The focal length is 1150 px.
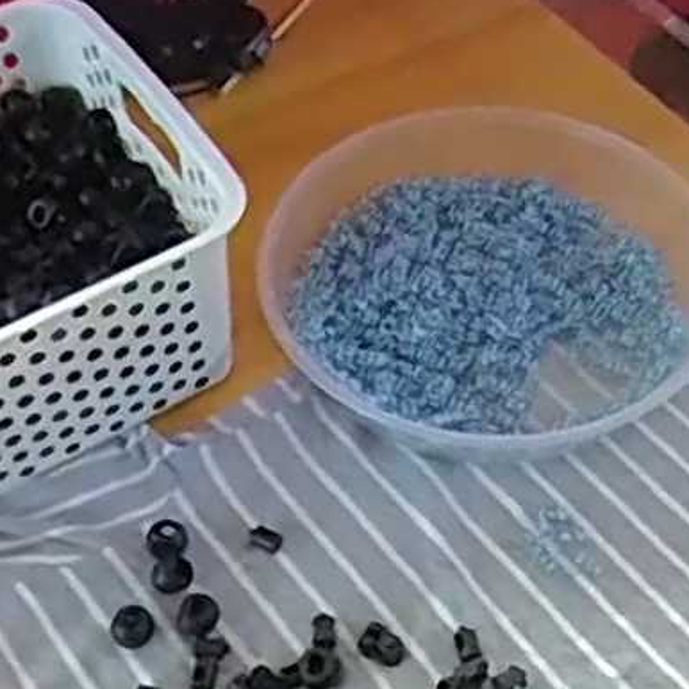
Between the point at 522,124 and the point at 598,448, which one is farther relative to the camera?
the point at 522,124

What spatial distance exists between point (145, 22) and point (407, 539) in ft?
1.268

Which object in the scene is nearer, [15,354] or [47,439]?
[15,354]

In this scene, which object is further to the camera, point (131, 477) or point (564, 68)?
point (564, 68)

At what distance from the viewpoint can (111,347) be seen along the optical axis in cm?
49.7

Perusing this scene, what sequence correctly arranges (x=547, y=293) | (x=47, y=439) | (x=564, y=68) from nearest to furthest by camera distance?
(x=47, y=439) → (x=547, y=293) → (x=564, y=68)

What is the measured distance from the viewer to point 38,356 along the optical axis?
47.4 centimetres

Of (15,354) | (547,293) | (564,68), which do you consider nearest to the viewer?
(15,354)

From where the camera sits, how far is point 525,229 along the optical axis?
0.624 m

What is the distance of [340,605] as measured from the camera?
19.47 inches

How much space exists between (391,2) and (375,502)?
1.237 ft

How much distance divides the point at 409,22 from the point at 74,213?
282 millimetres

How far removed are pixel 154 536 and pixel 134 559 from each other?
14 millimetres

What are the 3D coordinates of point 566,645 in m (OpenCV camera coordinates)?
(0.095, 0.128, 0.480)

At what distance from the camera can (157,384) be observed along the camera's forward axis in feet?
1.761

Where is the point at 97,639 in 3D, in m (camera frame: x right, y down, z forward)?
(-0.104, 0.125, 0.484)

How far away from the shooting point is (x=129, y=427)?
0.548 meters

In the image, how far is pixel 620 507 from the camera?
0.522m

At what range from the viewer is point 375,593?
1.635 feet

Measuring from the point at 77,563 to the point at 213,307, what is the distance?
0.420 ft

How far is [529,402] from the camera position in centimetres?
55.5

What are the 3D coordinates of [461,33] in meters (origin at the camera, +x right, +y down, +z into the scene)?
(0.075, -0.198, 0.739)

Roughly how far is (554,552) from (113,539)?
0.650ft
